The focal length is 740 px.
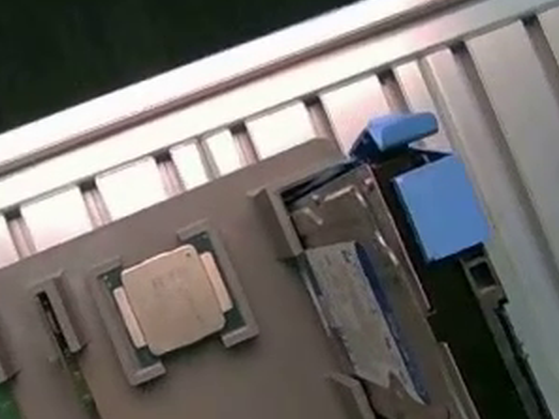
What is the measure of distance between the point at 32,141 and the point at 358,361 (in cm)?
18.6

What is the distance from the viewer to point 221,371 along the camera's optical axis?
0.35m

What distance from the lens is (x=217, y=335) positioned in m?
0.35

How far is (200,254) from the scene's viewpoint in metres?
0.34

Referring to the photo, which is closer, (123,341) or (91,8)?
(123,341)

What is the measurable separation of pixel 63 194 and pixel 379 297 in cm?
17.6

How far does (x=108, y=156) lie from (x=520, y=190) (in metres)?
0.21

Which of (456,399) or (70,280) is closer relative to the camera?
(456,399)

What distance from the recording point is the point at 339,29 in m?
0.39

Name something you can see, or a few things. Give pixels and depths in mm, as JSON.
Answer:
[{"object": "blue plastic bracket", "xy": [437, 207], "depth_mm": 216}, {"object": "grey plastic parts holder", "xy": [260, 414], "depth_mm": 352}, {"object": "blue-and-white label", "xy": [373, 310], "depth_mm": 268}, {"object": "square silver processor chip", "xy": [175, 297], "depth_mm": 338}]

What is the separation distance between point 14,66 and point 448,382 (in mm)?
1094

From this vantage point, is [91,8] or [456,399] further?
[91,8]

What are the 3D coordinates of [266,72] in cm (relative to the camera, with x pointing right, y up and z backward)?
(-0.7, 6.9, -38.0)

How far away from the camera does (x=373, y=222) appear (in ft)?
0.76

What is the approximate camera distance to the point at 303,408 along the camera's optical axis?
0.36 m

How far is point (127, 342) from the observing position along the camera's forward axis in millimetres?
336

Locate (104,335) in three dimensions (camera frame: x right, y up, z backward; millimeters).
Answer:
(-83, -60, -344)

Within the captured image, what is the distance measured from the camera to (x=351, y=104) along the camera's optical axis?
1.259 feet
